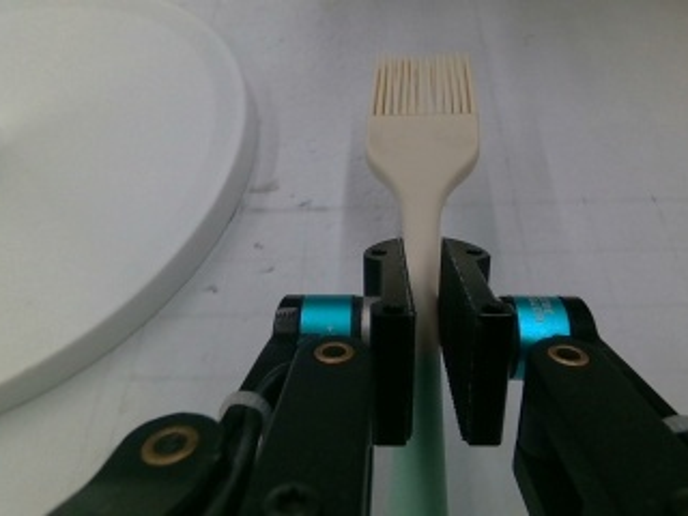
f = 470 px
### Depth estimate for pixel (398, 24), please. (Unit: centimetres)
21.9

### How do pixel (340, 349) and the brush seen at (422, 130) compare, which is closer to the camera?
pixel (340, 349)

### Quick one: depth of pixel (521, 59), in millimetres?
198

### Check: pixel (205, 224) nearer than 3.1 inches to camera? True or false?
False.

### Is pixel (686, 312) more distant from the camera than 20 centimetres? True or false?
False.

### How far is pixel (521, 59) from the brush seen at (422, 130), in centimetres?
9.9

